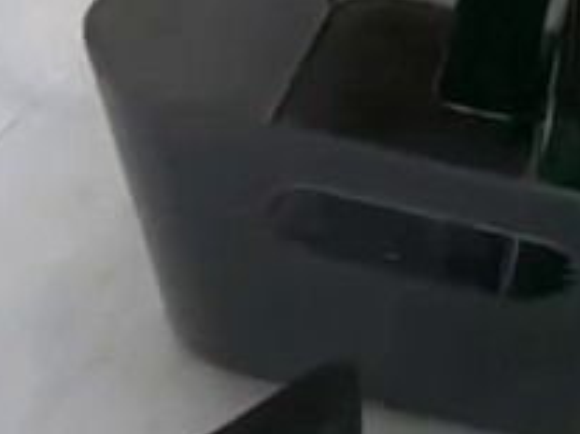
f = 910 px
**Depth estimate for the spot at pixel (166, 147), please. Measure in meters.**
Around 0.171 m

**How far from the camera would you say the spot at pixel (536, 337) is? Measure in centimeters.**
Around 17.5 cm

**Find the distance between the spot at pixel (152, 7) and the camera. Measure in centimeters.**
Around 19.3 cm

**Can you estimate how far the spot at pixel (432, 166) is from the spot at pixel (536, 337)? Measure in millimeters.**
Around 46 mm

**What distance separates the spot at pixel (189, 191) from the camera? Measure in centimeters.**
Around 17.9 cm

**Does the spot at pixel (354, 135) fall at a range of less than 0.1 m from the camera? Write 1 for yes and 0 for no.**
0

